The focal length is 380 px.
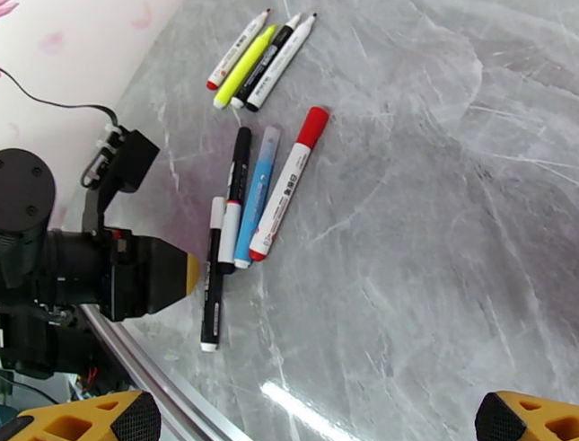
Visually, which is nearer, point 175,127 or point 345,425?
point 345,425

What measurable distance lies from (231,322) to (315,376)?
95 millimetres

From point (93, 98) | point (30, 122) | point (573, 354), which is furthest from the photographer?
point (93, 98)

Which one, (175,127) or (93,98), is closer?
(175,127)

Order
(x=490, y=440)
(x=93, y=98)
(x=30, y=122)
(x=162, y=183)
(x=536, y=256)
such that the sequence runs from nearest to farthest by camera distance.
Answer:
1. (x=490, y=440)
2. (x=536, y=256)
3. (x=162, y=183)
4. (x=30, y=122)
5. (x=93, y=98)

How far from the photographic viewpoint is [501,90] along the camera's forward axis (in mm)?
259

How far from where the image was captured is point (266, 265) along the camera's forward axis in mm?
328

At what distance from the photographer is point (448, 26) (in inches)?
11.87

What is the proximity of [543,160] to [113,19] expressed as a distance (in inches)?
27.37

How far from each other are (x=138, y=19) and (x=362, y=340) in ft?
2.203

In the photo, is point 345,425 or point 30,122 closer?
point 345,425

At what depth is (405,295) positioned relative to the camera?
0.259 m

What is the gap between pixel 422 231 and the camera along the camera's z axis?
266 mm

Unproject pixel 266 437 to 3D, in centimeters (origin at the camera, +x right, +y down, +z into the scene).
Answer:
(-2.2, 18.1, 27.9)

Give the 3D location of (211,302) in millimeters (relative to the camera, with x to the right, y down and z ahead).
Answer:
(-71, 73, 332)

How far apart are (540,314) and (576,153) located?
0.404ft

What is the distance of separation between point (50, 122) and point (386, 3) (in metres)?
0.568

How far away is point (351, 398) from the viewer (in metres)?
0.256

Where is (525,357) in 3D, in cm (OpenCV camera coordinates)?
(15.4, 9.0, 20.1)

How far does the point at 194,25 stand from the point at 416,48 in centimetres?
38.4

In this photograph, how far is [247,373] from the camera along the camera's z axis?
0.307 metres

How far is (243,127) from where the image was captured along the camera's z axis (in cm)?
37.6

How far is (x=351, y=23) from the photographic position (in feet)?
1.189
